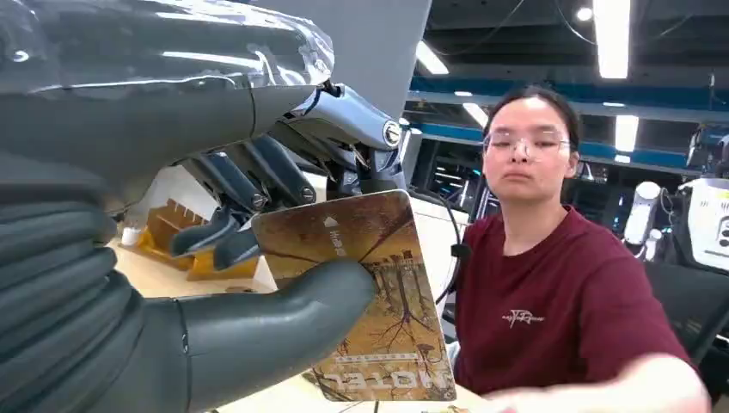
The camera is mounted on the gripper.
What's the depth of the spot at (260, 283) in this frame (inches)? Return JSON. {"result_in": 27.6}
